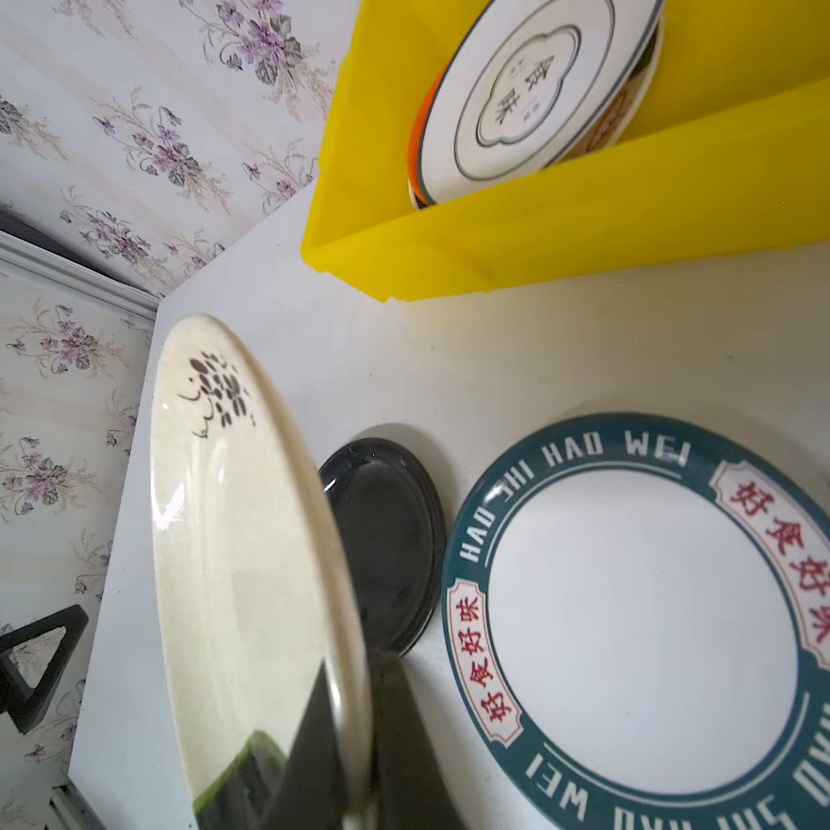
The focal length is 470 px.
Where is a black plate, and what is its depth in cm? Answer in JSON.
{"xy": [376, 479], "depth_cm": 34.7}
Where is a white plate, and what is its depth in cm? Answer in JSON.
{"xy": [256, 600], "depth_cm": 13.9}
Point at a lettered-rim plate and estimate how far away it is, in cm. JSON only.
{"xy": [819, 779], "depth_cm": 16.1}
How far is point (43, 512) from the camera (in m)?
0.74
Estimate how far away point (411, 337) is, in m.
0.37
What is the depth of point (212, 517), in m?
0.16
